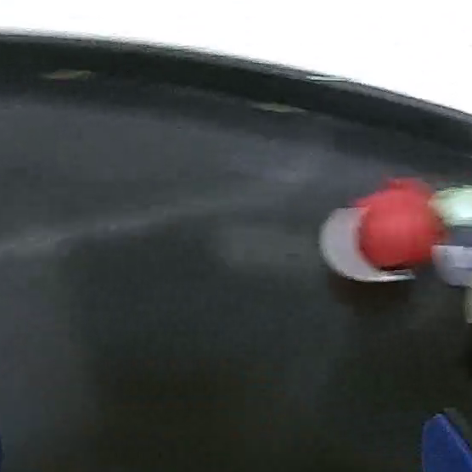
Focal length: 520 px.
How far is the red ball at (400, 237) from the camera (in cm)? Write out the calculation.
Actual size: about 6.1 cm
Edges: (386, 185), (409, 268)
Size in pixels = sqrt((409 - 386)^2 + (268 - 185)^2) = 86 px
Distance from the camera = focal length * actual size / size in pixels = 520 * 6.1 / 86 = 36.9 cm
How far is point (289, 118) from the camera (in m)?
0.49
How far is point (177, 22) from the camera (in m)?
0.46
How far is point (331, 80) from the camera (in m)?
0.47
